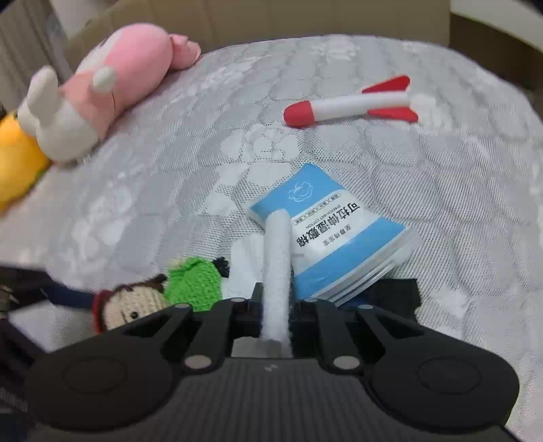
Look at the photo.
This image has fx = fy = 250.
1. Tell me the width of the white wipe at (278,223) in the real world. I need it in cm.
about 1.3 cm
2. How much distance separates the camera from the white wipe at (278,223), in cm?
about 16.3 cm
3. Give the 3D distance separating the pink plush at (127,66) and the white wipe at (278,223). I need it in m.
about 0.485 m
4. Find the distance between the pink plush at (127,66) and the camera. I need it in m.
about 0.364 m
